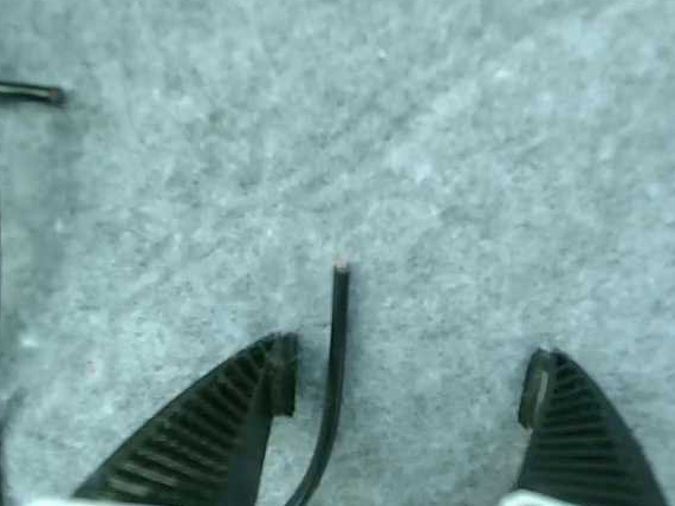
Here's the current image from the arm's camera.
* **camera depth of the surface at 494,428 (cm):** 11.9
* **depth at the surface at 125,127 (cm):** 10.2
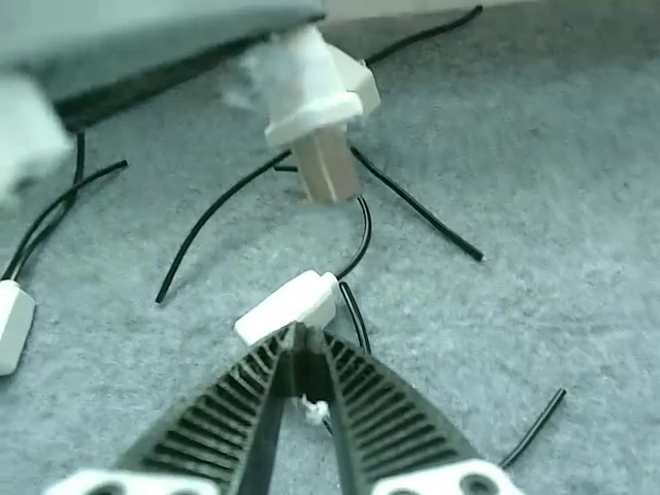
* **camera depth of the surface at 318,89 (cm):** 11.2
* **depth at the surface at 299,184 (cm):** 31.3
